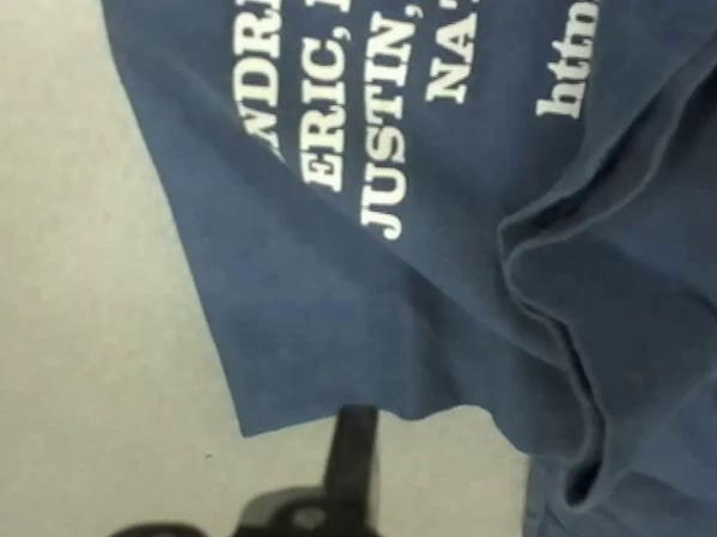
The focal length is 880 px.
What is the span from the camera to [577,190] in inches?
7.95

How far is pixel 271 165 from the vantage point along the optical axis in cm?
22.3

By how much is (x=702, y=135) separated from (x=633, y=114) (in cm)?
2.5

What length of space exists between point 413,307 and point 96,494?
0.448ft

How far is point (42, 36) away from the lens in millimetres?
227

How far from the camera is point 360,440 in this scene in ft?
0.464

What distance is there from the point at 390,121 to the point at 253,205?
0.046m

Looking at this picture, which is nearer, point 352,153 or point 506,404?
point 352,153

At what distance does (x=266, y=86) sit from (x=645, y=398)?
0.126 m

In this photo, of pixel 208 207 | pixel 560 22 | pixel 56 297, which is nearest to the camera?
pixel 560 22

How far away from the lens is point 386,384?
250mm

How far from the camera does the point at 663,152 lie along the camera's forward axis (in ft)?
0.675

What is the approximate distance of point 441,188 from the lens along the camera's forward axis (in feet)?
0.694

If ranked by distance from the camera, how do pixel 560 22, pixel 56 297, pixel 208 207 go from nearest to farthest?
pixel 560 22 < pixel 208 207 < pixel 56 297

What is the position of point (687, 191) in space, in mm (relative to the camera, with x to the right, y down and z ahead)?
(80, -19, 210)

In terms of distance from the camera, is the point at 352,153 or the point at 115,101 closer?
the point at 352,153

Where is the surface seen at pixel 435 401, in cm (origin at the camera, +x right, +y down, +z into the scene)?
(2.2, 3.9, 25.2)

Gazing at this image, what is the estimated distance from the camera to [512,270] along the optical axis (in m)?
0.215

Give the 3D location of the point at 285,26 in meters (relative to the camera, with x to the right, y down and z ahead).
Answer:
(-0.016, -0.052, 0.197)

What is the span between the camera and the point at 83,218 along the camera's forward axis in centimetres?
25.0

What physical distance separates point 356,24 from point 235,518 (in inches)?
6.87

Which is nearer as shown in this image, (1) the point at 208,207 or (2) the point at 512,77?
(2) the point at 512,77

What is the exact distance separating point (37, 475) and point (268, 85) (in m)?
0.171
